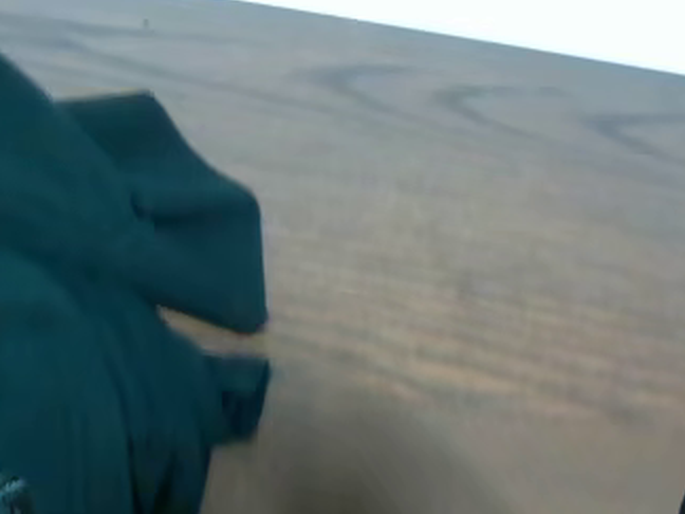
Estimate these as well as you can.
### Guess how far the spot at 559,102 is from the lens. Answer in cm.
50.1 cm

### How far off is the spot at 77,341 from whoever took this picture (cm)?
26.5 cm

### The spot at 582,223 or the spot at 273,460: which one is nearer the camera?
the spot at 273,460

